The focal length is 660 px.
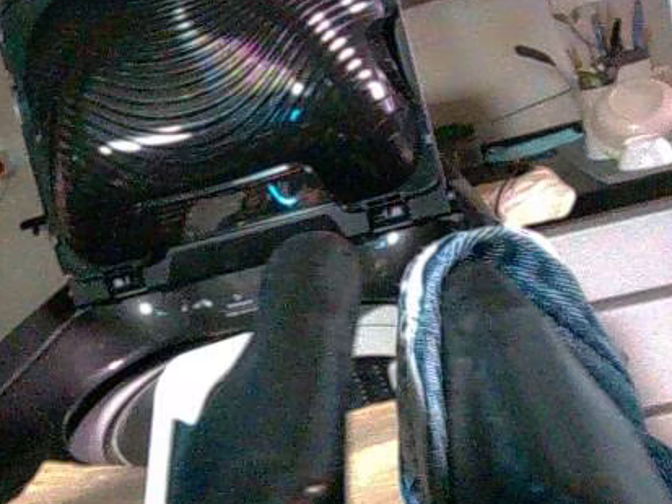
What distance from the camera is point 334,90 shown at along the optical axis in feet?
2.32

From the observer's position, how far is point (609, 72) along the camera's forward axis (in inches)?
49.61

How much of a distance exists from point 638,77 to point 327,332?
1.30 meters

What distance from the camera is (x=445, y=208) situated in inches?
28.12

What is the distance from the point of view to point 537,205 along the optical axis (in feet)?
3.62

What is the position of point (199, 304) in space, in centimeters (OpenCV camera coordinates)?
(-16.9, 6.5, 81.9)

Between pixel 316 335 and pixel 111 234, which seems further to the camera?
pixel 111 234

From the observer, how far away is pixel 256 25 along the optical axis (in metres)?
0.71

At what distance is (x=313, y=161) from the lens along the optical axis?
73.2cm

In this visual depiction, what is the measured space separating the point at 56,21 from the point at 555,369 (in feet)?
2.74

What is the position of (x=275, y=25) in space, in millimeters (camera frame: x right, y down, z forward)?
(-66, -249, 711)

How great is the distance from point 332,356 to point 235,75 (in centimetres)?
68.9

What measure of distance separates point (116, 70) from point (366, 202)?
325 millimetres

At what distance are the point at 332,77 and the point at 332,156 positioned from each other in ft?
0.28

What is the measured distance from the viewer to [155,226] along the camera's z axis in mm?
804

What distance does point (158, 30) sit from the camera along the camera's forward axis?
73.2 centimetres

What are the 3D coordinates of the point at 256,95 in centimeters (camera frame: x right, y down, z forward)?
(-8.8, -17.3, 71.9)

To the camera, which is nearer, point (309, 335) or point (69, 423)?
point (309, 335)

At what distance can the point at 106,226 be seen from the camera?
0.79 meters

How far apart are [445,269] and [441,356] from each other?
0.02 meters

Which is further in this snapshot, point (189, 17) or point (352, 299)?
point (189, 17)
